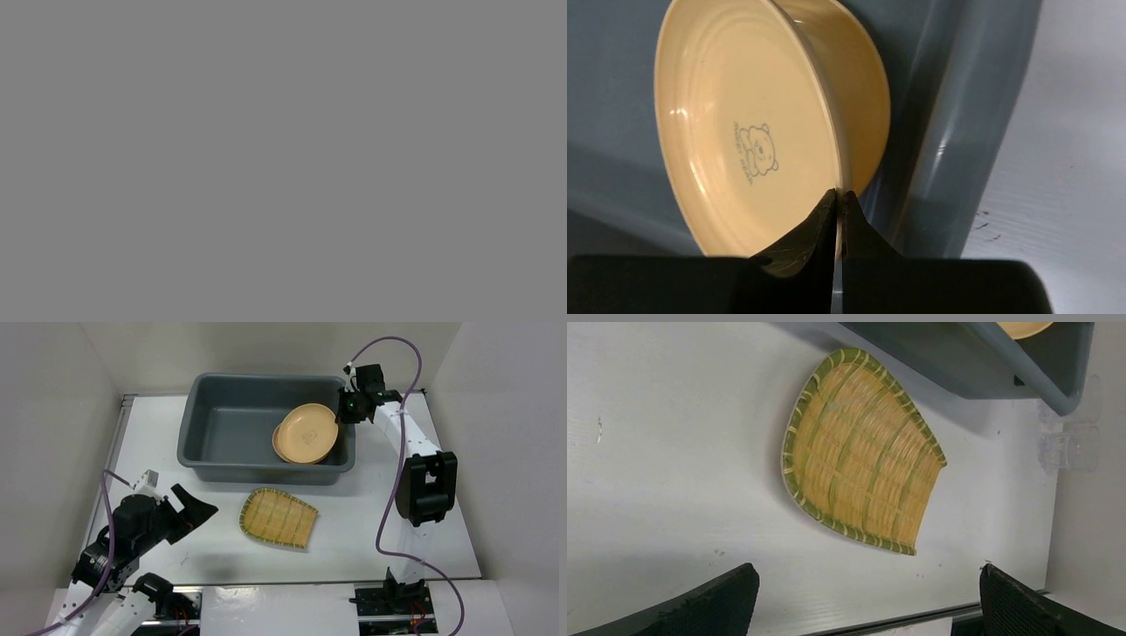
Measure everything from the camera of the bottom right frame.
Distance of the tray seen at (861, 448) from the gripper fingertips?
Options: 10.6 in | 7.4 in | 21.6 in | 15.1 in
10.6 in
